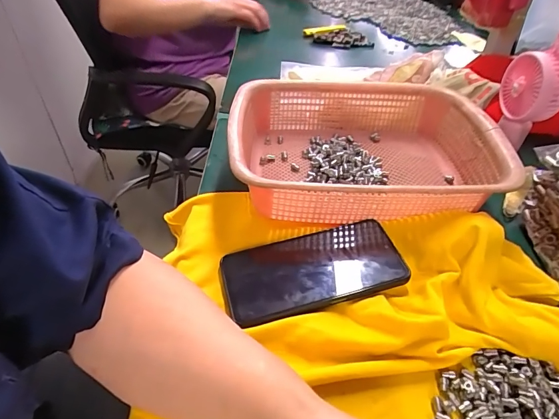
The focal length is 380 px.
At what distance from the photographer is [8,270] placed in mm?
191

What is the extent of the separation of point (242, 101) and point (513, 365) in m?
0.38

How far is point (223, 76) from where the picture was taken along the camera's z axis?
1147mm

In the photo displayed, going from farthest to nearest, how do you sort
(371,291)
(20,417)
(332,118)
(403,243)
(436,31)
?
(436,31) > (332,118) > (403,243) > (371,291) > (20,417)

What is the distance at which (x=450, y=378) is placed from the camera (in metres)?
0.29

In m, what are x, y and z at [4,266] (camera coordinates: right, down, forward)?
(-0.137, 0.028, 0.190)

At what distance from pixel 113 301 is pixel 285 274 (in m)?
0.15

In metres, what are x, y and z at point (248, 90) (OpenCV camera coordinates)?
(-0.039, -0.148, 0.473)

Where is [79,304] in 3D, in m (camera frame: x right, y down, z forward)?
(-0.116, 0.055, 0.220)

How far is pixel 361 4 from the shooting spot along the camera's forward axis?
105.1cm

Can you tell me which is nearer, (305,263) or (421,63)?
(305,263)

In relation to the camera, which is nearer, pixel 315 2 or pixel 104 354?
pixel 104 354

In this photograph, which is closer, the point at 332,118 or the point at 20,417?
the point at 20,417

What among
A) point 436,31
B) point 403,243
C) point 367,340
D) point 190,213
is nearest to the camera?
point 367,340

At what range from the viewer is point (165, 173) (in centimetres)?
146.2

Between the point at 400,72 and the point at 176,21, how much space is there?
1.979ft

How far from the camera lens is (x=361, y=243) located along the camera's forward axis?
1.346 feet

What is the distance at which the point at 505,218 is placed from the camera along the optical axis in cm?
43.8

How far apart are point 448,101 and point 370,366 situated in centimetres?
35.2

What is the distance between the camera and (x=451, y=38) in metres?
0.86

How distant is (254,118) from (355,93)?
13.7cm

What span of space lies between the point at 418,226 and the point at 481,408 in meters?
0.16

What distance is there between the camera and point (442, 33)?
0.89 m
